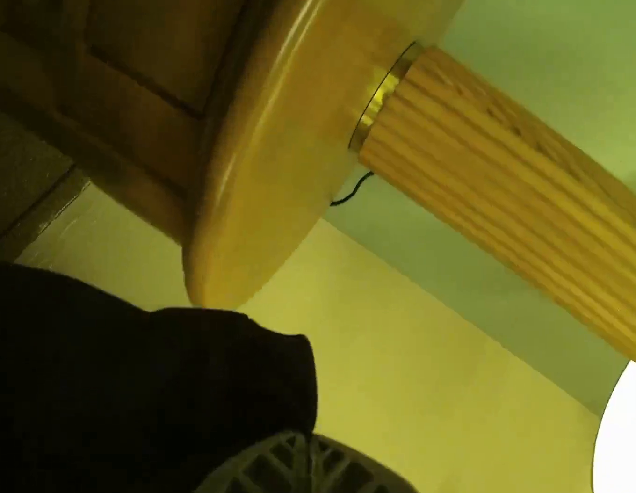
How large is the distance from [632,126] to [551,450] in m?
0.967

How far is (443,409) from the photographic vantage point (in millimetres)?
1178

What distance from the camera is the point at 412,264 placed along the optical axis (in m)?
1.255

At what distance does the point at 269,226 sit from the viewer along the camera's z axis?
30.7cm

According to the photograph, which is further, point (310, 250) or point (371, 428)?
point (310, 250)

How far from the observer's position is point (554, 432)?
4.027ft

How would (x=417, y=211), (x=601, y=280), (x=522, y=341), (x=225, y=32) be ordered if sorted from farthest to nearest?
(x=522, y=341)
(x=417, y=211)
(x=601, y=280)
(x=225, y=32)

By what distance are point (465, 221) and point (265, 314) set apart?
0.841 meters

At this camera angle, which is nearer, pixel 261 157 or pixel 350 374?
pixel 261 157

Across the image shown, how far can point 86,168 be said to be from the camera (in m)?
0.280

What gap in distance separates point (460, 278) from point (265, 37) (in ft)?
3.584

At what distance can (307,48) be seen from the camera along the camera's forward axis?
0.591 feet

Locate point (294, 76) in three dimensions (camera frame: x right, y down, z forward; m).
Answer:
(-0.009, -0.068, 0.186)

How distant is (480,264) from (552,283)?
2.398 feet

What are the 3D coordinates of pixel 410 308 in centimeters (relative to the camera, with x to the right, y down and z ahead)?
(26.5, 16.7, 128.1)

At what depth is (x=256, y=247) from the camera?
315 millimetres

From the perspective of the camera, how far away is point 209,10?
196mm
